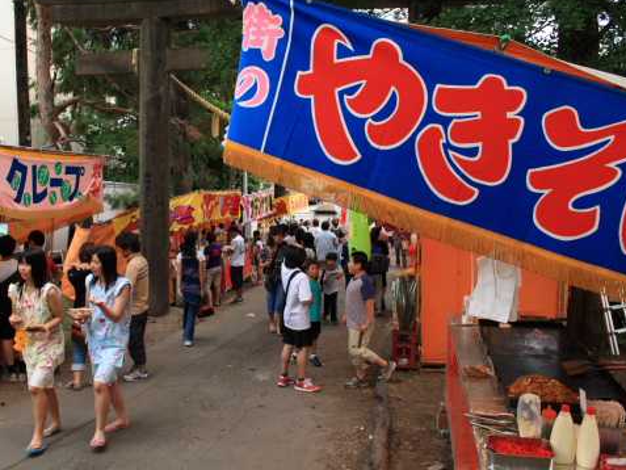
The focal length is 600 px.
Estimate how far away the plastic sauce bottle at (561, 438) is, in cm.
296.5
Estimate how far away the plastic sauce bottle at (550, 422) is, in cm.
325.6
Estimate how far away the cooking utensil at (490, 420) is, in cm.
352.1
